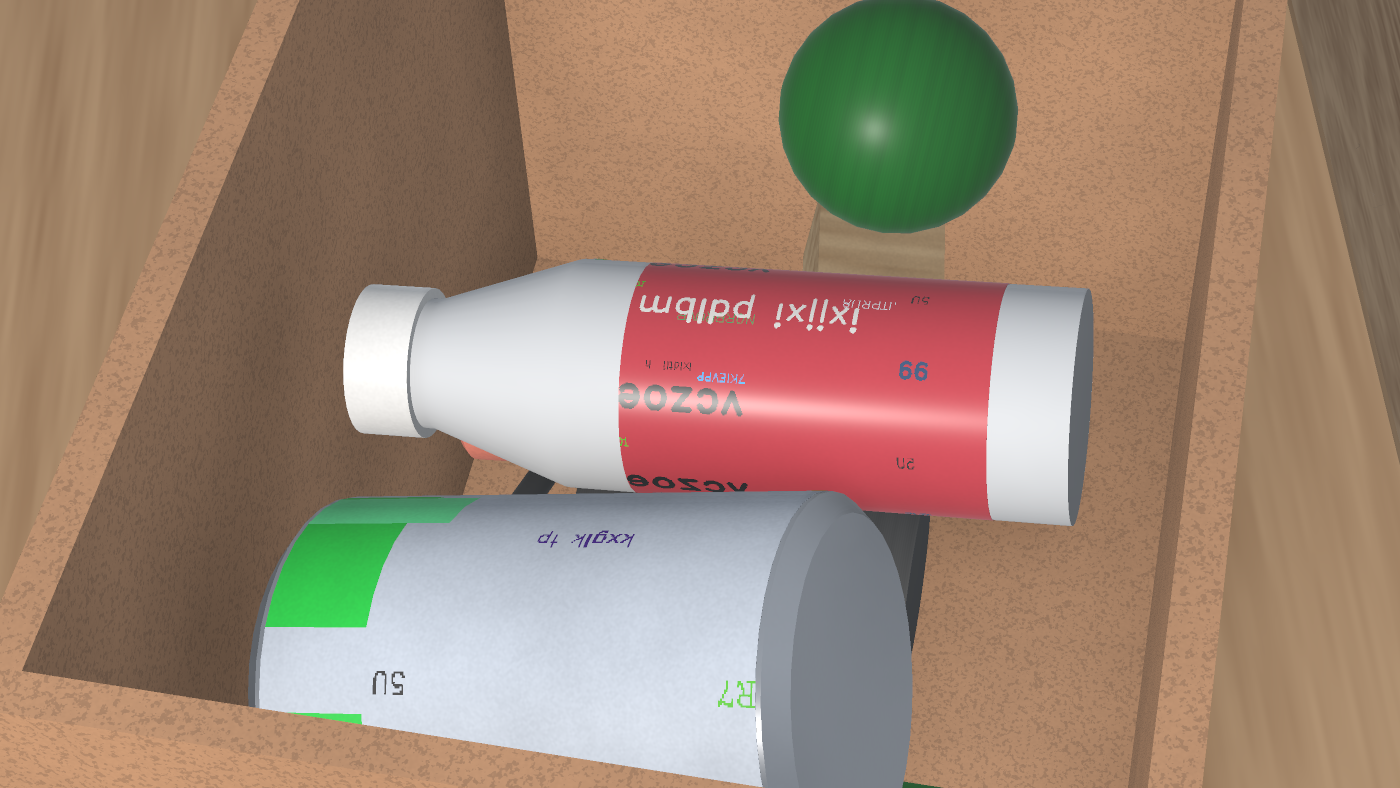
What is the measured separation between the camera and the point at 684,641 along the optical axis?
0.497 metres

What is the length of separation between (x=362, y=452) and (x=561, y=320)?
12.8 cm

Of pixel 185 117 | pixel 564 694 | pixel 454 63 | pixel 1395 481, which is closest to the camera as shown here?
pixel 564 694

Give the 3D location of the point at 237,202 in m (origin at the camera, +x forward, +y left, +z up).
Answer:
(0.540, 0.088, 0.037)

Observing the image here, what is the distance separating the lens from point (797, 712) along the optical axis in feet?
1.622

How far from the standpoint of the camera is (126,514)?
50.3 cm

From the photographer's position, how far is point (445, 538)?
53.0 cm

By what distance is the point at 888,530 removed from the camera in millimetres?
667

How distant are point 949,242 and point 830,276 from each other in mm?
229

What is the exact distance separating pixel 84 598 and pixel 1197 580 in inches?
7.47

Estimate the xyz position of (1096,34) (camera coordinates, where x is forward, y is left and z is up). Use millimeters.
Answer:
(694, -97, 88)

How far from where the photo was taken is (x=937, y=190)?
0.654 metres

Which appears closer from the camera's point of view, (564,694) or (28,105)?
(564,694)

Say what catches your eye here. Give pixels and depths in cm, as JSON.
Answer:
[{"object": "bottle", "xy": [746, 383], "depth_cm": 52.7}]

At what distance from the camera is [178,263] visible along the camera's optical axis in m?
0.519

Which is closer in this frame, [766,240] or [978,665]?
[978,665]

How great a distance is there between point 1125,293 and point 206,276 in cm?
31.6

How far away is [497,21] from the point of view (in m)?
0.722
